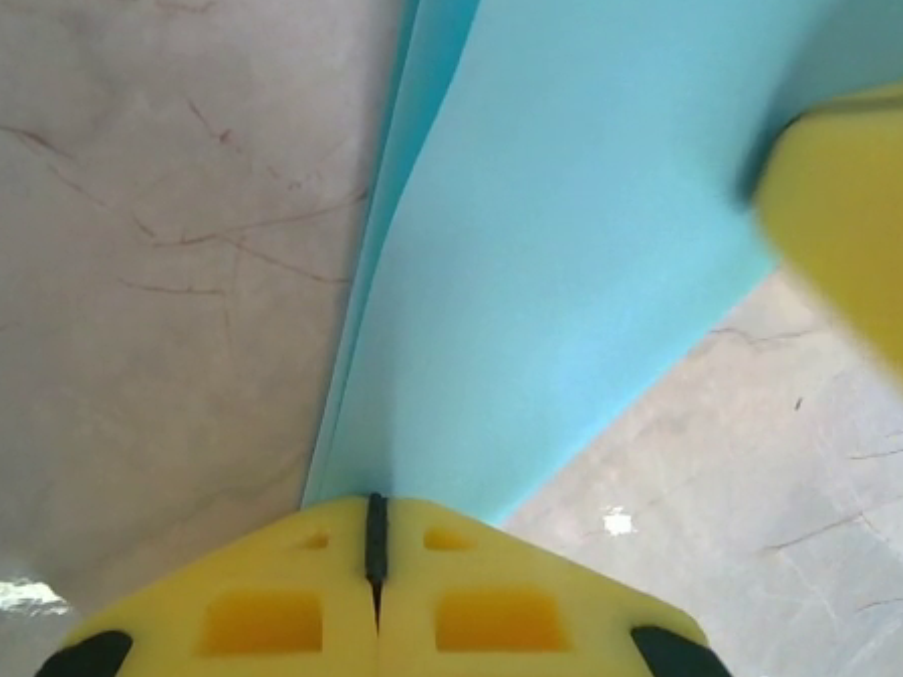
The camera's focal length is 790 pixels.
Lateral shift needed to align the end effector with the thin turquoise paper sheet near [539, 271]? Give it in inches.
0.7 right

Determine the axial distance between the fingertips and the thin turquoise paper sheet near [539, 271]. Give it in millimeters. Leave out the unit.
9

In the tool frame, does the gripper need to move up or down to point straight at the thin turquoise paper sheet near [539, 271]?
up

